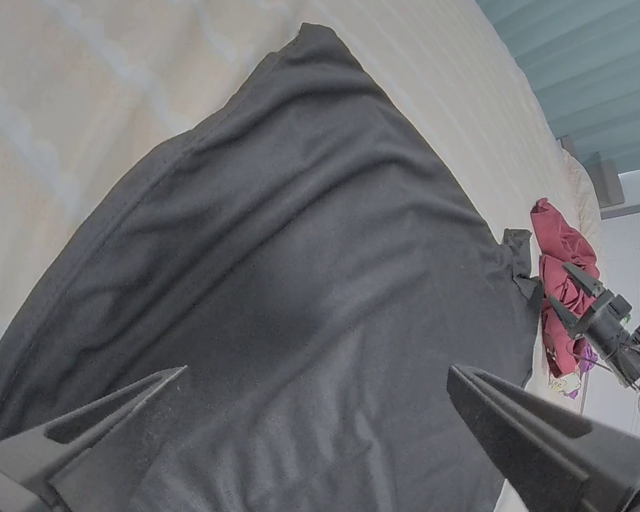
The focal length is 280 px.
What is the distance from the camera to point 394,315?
22.9 cm

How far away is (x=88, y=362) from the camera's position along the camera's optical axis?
10.8cm

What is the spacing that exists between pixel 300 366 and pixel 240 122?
0.16 m

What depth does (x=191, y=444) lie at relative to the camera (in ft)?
0.43

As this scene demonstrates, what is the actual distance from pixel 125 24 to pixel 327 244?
214mm

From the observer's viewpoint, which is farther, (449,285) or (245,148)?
(449,285)

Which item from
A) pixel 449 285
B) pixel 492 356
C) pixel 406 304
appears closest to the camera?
pixel 406 304

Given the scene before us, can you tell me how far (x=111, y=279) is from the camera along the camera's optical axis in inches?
4.73

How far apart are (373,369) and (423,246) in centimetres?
12.3

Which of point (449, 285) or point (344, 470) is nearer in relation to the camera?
point (344, 470)

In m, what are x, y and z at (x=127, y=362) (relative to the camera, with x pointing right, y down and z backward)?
(-0.096, 0.055, -0.119)

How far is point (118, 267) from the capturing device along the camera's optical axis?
12.2 cm

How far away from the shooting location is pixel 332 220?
0.654 feet

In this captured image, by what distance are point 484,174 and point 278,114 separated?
1.161ft

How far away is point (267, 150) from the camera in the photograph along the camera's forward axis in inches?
6.93

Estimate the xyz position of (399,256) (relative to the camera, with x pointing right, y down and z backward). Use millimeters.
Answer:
(69, 0, -238)

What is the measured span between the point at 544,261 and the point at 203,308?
2.142 ft

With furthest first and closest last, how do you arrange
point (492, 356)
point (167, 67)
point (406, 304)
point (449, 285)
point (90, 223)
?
point (492, 356)
point (449, 285)
point (406, 304)
point (167, 67)
point (90, 223)

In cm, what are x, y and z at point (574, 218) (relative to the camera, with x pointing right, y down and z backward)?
(101.1, -13.2, -86.7)

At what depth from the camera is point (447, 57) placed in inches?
15.33

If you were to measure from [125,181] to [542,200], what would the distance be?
2.576 feet

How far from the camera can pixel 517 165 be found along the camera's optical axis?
0.51 metres

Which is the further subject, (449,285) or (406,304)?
(449,285)
